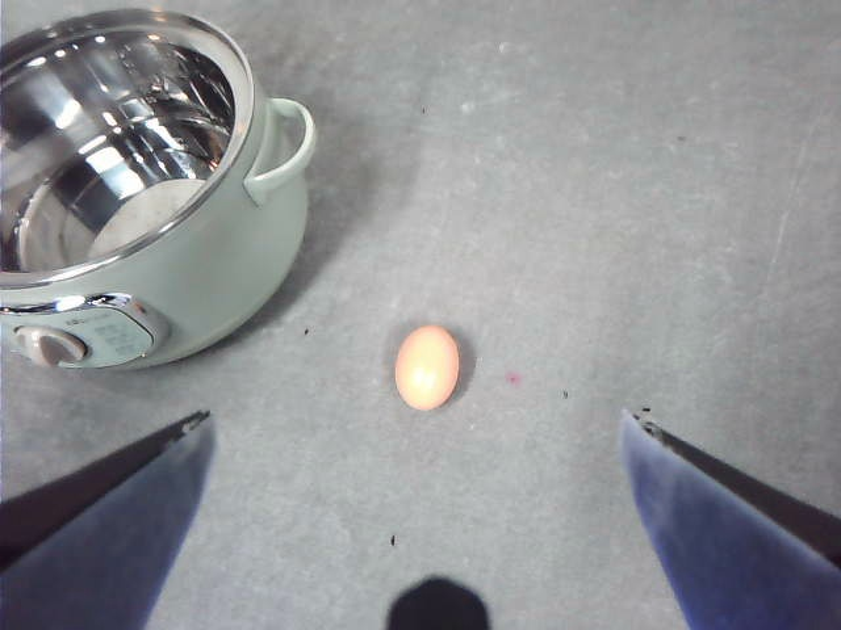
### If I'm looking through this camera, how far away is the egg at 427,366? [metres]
About 0.39 m

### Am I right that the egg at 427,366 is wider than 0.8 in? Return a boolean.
True

